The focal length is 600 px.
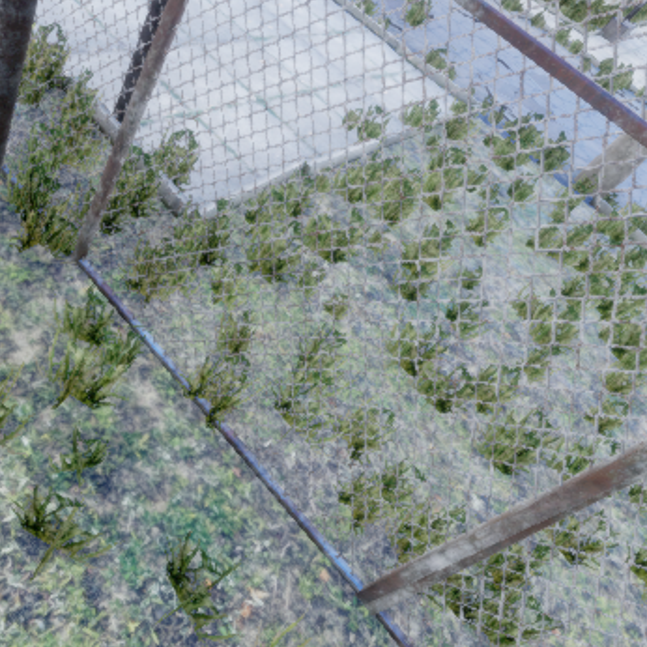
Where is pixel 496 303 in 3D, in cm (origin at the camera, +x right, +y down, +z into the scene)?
(152, -22, 573)

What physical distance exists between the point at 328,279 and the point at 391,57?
554cm

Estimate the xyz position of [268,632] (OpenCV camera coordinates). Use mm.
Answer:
(-275, 1370, 2888)

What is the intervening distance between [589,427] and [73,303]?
4112 mm

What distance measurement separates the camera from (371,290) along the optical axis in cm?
487

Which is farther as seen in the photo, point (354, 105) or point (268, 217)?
point (354, 105)

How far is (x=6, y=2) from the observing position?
1586mm

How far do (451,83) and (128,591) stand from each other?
27.0 ft

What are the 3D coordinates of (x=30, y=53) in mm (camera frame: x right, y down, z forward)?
(-2221, -2054, 4067)

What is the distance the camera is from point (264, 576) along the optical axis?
303 cm

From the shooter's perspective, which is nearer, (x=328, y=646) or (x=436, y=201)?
(x=328, y=646)

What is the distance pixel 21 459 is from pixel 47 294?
0.99 metres

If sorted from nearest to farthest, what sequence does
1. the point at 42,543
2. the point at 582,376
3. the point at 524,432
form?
1. the point at 42,543
2. the point at 524,432
3. the point at 582,376

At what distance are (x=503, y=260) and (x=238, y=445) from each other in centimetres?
400

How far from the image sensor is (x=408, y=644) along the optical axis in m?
3.18

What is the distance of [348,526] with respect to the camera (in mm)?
3456

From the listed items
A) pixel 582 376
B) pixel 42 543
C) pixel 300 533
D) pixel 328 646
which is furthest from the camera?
pixel 582 376

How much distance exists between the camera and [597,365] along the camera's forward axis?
19.5 ft

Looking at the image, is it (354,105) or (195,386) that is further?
(354,105)

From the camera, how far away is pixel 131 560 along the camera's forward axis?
2723 mm

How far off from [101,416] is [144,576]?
785 mm

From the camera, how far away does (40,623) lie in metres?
2.40

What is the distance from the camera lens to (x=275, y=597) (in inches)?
118
